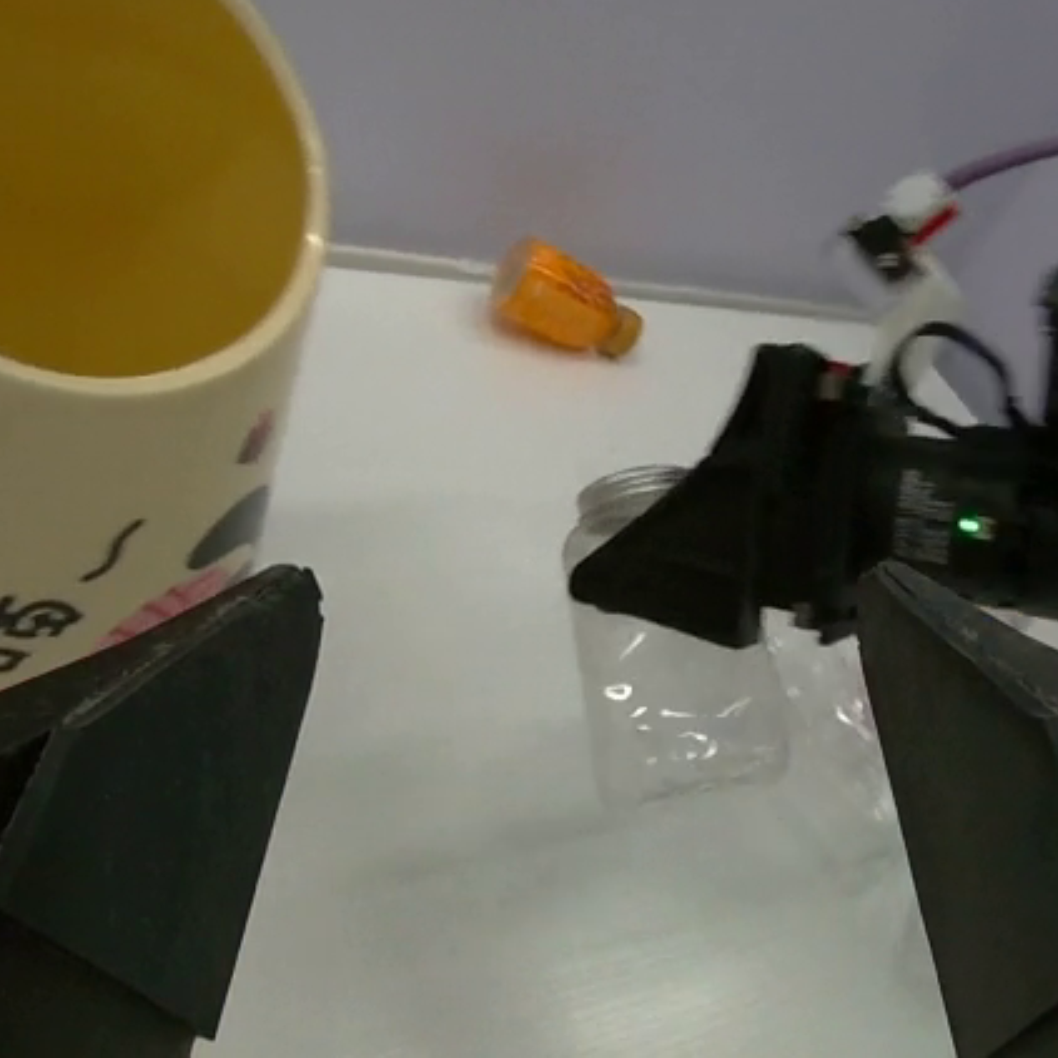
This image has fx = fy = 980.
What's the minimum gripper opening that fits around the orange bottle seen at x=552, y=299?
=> About 6.2 cm across.
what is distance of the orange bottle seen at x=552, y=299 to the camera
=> The depth is 74.4 cm.
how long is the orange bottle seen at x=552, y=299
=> It measures roughly 11.8 cm.
